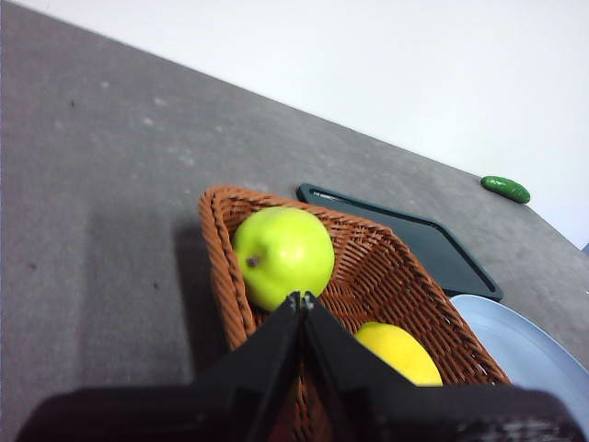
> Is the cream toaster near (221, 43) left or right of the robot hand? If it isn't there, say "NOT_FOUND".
NOT_FOUND
> Give the pixel coordinates of the lemon. If it isn't there, say "NOT_FOUND".
(400, 354)
> left/right distance from the fingertips to the basket near (386, 277)
Measure in cm. If it isn't there, say "NOT_FOUND".
Looks like 7.7 centimetres to the right.
